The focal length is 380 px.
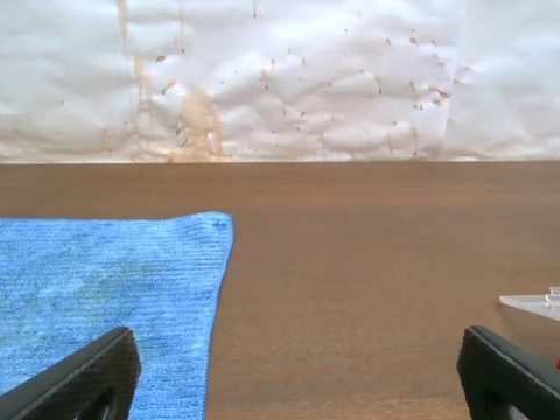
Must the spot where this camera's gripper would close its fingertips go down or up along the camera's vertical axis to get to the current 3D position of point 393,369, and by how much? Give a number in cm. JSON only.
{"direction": "down", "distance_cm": 8.3}

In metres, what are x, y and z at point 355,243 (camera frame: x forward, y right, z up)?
(0.418, 0.084, -0.037)

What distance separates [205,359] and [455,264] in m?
0.264

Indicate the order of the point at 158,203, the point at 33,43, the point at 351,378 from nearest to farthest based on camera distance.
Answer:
the point at 351,378 → the point at 158,203 → the point at 33,43

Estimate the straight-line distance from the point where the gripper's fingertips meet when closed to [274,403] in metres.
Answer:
0.187

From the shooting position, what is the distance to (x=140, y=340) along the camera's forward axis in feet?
0.984

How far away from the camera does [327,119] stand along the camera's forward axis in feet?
1.919

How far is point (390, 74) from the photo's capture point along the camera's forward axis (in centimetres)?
55.4

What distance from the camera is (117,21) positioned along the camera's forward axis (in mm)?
518

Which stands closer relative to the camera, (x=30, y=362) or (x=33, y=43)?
(x=30, y=362)

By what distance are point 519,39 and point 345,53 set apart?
25.3 cm

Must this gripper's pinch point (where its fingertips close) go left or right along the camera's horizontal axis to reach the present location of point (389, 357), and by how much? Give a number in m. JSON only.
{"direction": "right", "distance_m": 0.082}

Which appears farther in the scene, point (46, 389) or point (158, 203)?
point (158, 203)

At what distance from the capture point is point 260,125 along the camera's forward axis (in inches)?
23.16

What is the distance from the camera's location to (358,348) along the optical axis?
297 millimetres

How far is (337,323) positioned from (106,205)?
13.27 inches

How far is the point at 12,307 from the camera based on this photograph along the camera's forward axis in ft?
1.088

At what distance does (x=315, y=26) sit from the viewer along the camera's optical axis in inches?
20.62

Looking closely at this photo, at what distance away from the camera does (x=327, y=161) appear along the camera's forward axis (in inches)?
24.17

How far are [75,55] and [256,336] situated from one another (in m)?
0.477

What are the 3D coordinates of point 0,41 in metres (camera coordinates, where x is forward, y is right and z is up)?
(0.526, -0.384, 0.232)

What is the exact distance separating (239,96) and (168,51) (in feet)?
0.378

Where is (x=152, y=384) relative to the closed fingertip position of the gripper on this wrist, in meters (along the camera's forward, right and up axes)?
(0.171, -0.093, -0.087)

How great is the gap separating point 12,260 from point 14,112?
0.299 metres

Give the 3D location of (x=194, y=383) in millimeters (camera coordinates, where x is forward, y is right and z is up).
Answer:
(268, -60, -123)

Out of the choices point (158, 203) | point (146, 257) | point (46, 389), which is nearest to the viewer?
point (46, 389)

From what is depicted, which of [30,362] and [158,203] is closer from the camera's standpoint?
[30,362]
